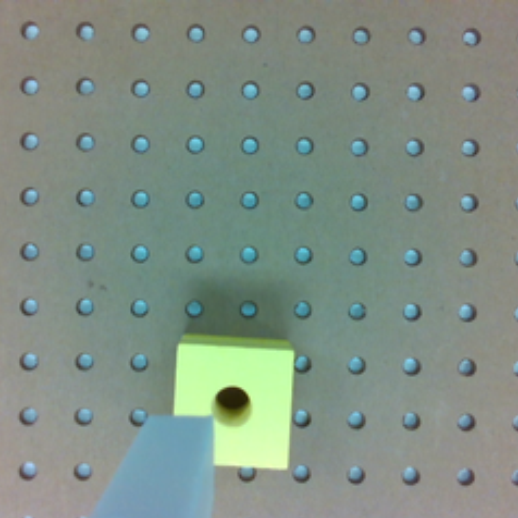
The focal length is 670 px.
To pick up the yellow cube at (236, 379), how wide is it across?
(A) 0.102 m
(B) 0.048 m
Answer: (B)
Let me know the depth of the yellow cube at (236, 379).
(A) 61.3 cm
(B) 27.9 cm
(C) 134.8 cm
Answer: (B)
